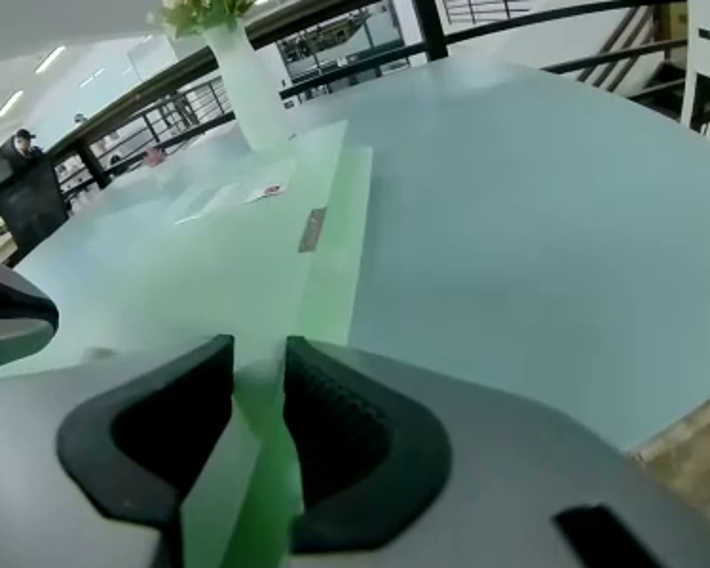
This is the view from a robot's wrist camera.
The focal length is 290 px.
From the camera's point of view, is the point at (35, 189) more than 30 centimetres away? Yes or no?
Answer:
Yes.
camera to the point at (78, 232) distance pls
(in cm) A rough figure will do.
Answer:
43 centimetres.
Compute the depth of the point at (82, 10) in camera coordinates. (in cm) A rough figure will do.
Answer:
118 centimetres.
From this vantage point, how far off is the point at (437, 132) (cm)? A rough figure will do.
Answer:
34 centimetres.
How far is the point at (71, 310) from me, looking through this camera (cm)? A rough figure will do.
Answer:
24 centimetres.
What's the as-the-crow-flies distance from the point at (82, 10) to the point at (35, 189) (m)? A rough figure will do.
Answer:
2.95 metres.
